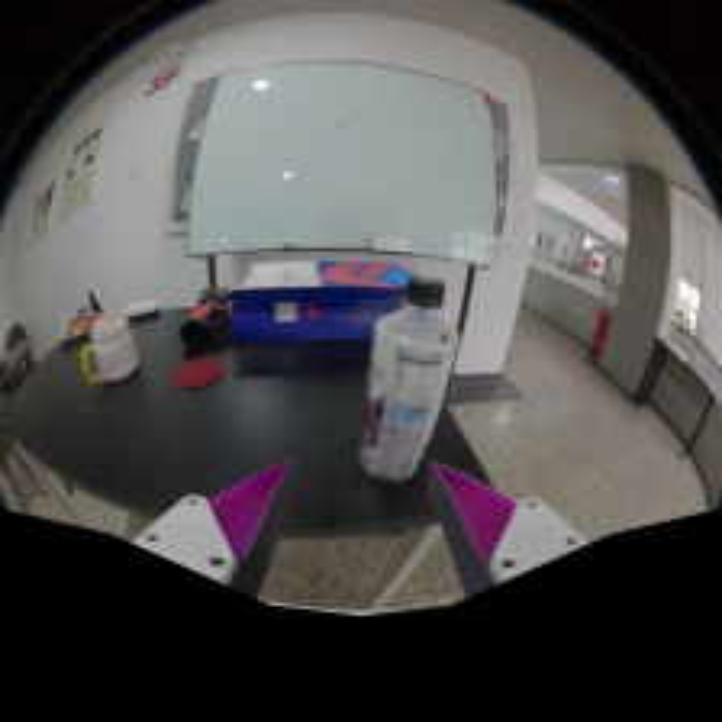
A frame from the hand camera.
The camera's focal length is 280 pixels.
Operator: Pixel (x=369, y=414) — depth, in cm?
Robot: about 24.5 centimeters
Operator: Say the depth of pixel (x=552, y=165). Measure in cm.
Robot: about 277.2 centimeters
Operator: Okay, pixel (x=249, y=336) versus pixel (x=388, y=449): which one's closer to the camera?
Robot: pixel (x=388, y=449)
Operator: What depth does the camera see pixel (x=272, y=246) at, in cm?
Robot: about 90.5 centimeters
